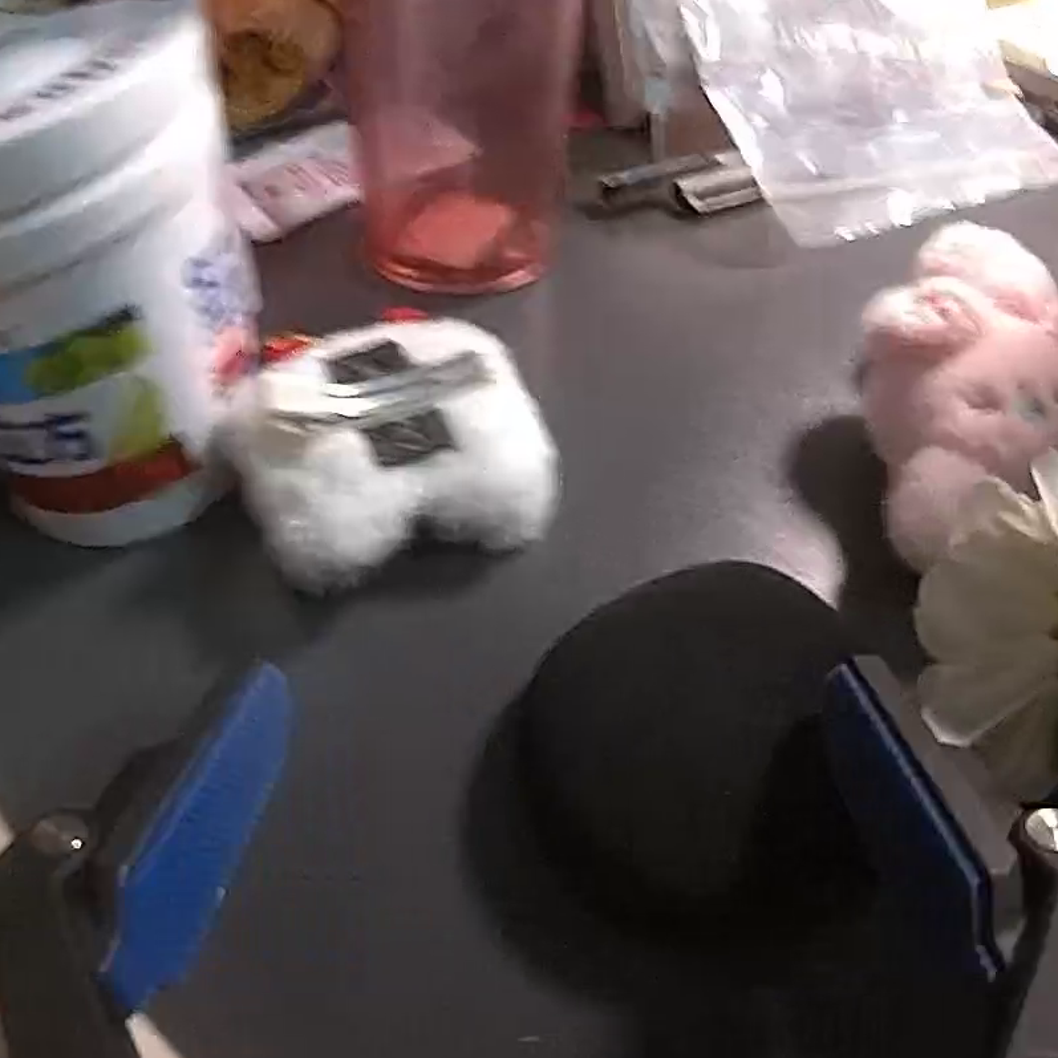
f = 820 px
1. An arrow in the image starts at the black foam ball and ends at the white jar. Ignoring vertical movement, which way does it point, left or right?
Left
2. Suppose the white fluffy pouch stays put and the black foam ball gets nudged toward it. Seen from the camera, does the black foam ball slide right or left?
Left
3. After turning the image 90 degrees counterclockwise, is the white fluffy pouch below or above the white jar?
Above
